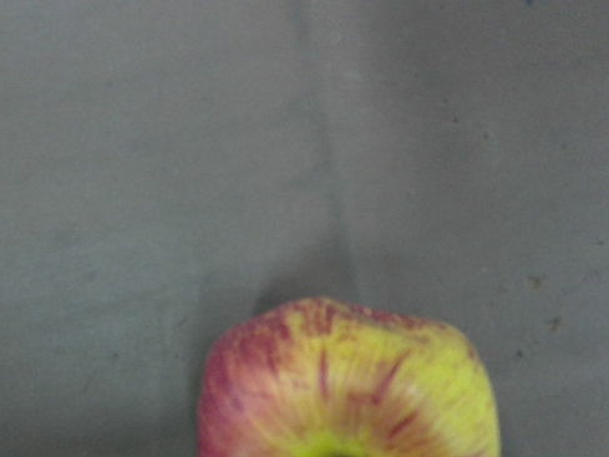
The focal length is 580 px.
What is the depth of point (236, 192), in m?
0.16
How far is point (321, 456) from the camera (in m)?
0.11
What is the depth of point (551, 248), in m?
0.17
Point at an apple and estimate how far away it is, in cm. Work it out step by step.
Location: (348, 422)
Edge pixels: (198, 447), (498, 447)
Size in pixels = 498 − 198 = 300 px
Actual size ≈ 6.1 cm
Depth = focal length × actual size / size in pixels = 580 × 6.1 / 300 = 11.8 cm
